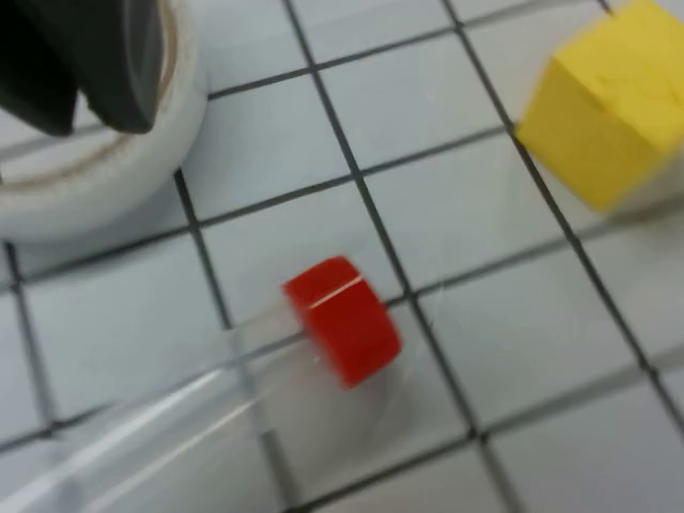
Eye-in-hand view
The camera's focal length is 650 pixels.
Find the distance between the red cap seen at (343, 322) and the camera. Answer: 15.4 cm
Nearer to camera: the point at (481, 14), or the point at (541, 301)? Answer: the point at (541, 301)
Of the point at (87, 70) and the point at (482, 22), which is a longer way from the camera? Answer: the point at (482, 22)
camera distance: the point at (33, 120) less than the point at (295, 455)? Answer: yes
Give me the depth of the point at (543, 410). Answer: 17.8 cm
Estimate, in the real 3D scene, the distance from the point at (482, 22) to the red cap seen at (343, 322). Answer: 12.1 cm
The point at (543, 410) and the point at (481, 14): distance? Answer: 12.9 cm
